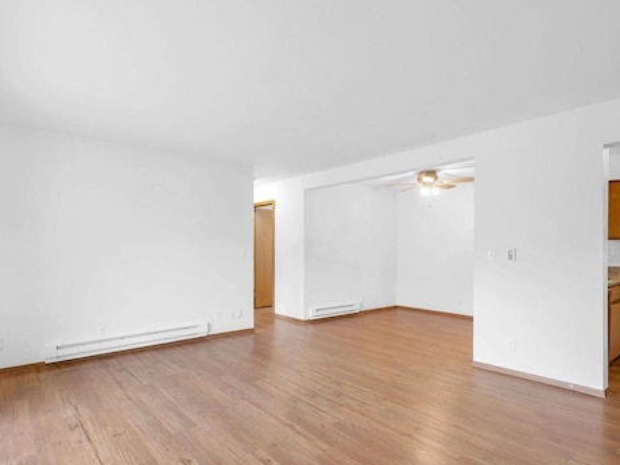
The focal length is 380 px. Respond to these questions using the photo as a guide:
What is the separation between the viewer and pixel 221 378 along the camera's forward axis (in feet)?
11.2

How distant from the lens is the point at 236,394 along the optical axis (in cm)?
306

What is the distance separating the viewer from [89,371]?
348 cm

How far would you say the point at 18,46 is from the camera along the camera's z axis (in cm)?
213

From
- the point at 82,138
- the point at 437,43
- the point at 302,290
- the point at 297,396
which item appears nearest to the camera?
the point at 437,43

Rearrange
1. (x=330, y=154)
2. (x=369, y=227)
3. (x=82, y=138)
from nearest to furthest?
(x=82, y=138), (x=330, y=154), (x=369, y=227)

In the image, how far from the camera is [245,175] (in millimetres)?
5382

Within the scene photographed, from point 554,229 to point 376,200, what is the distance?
4.05 m

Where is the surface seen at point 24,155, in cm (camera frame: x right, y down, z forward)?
(-289, -78, 353)

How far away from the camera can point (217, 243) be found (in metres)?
5.03

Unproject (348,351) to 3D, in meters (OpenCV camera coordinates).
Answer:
(0.43, 1.43, 4.50)

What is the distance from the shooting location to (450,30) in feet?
7.19

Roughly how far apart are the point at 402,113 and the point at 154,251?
313cm

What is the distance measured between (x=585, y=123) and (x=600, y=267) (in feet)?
3.97

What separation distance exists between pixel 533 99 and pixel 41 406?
456 centimetres

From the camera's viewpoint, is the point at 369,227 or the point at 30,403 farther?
the point at 369,227

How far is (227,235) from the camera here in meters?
5.13

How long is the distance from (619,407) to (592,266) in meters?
1.11

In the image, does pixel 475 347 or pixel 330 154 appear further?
pixel 330 154

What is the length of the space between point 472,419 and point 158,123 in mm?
3629

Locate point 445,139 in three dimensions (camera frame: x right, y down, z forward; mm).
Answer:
(1409, -979, 4251)

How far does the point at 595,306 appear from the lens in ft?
11.1
